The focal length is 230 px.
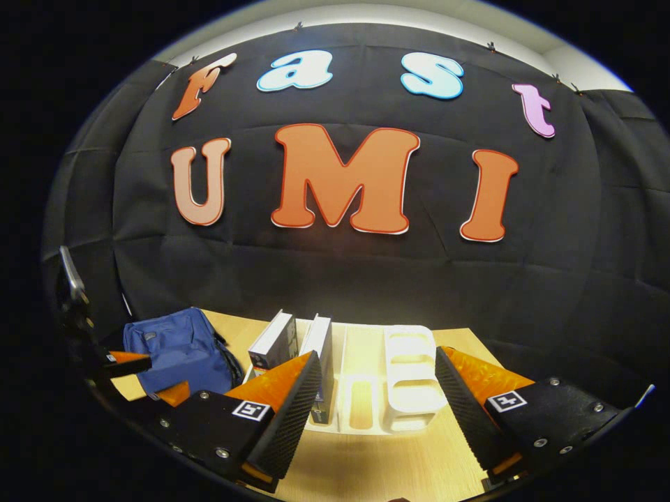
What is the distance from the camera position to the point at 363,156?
1.672 feet

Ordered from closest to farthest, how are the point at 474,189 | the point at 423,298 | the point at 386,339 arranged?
the point at 386,339 → the point at 474,189 → the point at 423,298

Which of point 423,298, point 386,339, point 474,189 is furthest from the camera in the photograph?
point 423,298

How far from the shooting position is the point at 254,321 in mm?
717

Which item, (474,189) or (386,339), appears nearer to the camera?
(386,339)

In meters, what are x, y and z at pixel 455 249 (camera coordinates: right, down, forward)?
(0.344, -0.007, 0.581)

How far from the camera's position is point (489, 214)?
0.53 meters

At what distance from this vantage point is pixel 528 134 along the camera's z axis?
436 mm

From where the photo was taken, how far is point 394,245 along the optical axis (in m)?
0.59

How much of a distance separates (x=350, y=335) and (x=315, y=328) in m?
0.14

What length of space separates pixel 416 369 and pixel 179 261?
0.76m

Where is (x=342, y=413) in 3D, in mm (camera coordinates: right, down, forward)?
(-1, 387, 356)

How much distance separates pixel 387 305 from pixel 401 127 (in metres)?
0.58

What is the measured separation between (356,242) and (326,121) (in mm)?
381

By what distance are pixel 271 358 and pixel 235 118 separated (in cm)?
68.5

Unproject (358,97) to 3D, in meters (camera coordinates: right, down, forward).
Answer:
(0.042, -0.469, 0.471)

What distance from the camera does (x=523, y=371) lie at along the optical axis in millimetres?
687

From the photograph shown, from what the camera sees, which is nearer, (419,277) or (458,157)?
(458,157)

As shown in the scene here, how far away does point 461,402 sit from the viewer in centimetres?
7.1

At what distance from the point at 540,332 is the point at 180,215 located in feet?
5.15

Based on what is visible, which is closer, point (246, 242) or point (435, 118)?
point (435, 118)

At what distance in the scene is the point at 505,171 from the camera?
487 millimetres

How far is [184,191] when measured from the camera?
0.58 meters
